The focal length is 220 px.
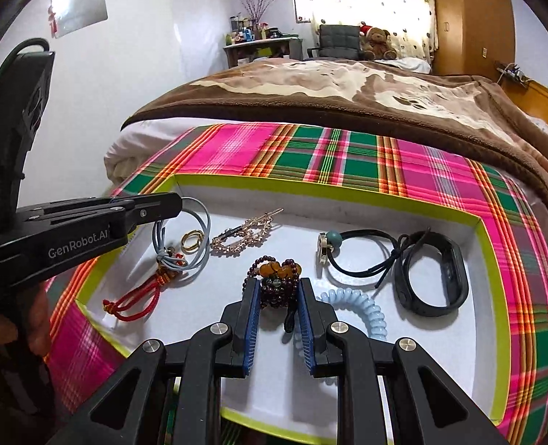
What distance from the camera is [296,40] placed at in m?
1.712

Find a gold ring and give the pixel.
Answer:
(191, 240)

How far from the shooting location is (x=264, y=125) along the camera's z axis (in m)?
0.322

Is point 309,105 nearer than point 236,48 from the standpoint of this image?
Yes

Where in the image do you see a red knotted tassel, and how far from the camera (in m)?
(140, 298), 0.137 m

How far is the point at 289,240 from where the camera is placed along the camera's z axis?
16.5cm

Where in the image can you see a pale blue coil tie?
[366, 305]

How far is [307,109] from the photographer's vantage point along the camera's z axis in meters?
0.410

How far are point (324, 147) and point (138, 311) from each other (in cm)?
25.8

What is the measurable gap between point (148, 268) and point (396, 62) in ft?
7.843

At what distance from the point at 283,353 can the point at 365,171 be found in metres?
0.191

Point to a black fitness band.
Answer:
(435, 276)

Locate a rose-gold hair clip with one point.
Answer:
(242, 236)

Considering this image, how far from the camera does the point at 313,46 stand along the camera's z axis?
6.008 ft

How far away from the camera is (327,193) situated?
0.160 meters

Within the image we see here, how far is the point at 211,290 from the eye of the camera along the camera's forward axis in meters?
0.143

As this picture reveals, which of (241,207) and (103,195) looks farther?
(103,195)

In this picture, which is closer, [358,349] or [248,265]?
[358,349]

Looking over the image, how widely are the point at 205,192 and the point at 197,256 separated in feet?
0.215

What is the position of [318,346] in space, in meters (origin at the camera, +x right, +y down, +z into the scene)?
(0.015, 0.043, 0.069)

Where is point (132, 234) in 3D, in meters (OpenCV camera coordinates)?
(-0.120, 0.009, 0.163)

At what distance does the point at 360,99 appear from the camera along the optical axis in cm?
54.6
